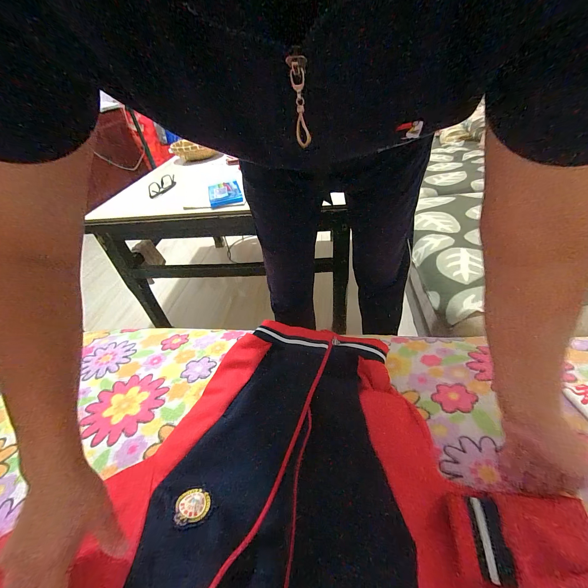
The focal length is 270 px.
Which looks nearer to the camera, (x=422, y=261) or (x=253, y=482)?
(x=253, y=482)

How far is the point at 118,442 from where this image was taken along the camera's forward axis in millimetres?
437

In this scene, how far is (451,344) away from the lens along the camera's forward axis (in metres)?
0.522

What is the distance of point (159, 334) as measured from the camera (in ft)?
2.084

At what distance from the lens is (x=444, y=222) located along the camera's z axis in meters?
0.878

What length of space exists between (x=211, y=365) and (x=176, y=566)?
0.292m

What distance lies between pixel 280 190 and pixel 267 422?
43.7 cm

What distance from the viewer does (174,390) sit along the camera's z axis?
0.504 metres

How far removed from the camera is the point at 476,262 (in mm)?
695

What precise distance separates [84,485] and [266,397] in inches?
9.78

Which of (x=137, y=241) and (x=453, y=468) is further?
(x=137, y=241)

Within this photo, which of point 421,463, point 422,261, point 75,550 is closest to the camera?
point 75,550

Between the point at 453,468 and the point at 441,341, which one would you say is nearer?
the point at 453,468

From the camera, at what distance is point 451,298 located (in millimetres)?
655

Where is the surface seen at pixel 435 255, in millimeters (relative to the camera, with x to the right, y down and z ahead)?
(411, -111, 775)

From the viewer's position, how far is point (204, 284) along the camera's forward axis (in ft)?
4.861

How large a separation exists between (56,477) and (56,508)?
0.028 m

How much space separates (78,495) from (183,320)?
3.731 ft

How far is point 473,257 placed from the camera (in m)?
0.712

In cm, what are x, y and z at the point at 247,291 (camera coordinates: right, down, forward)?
(-24.8, -1.2, 140.8)

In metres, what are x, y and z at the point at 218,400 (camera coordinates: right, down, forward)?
(-0.128, 0.181, 0.451)

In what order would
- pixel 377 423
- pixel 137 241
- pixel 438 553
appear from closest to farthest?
pixel 438 553
pixel 377 423
pixel 137 241

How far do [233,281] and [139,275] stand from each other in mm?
544
